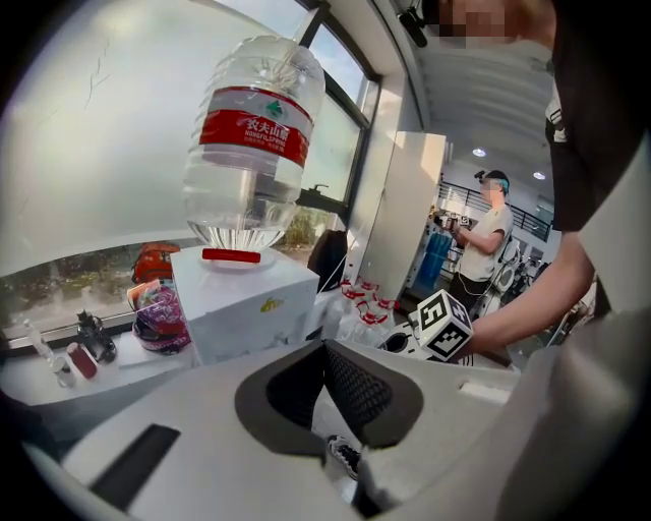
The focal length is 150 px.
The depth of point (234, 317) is twenty-two centimetres.
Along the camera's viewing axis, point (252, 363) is seven centimetres out.
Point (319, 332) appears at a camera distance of one hundred twenty-three centimetres.
